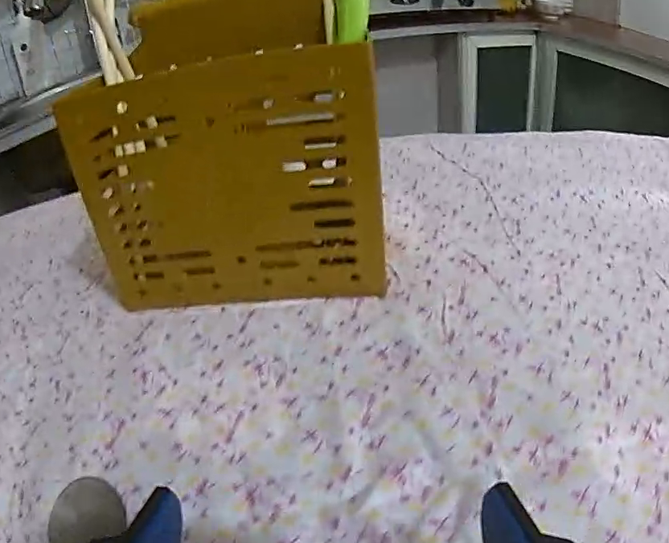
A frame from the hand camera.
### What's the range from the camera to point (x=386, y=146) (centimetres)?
It's roughly 41.5 centimetres from the lens.

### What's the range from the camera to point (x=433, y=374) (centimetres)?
It's roughly 20.4 centimetres from the lens.

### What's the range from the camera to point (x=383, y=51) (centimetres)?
It's roughly 112.2 centimetres from the lens.

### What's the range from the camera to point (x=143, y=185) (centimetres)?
It's roughly 22.8 centimetres from the lens.

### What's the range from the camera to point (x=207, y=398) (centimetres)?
It's roughly 20.5 centimetres from the lens.

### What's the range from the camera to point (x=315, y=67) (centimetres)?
It's roughly 19.3 centimetres from the lens.

